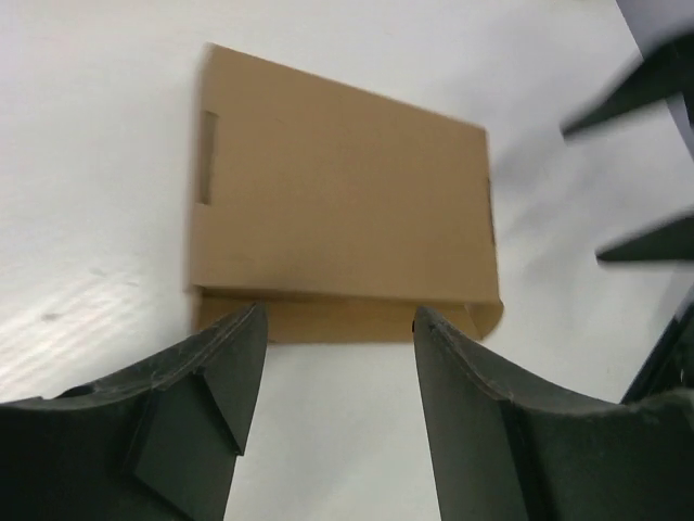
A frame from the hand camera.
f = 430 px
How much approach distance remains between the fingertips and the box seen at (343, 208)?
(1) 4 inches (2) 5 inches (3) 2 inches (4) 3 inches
(1) 4 inches
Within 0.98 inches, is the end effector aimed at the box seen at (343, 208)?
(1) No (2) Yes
(1) No
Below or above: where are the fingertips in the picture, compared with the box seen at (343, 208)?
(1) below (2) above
(1) below
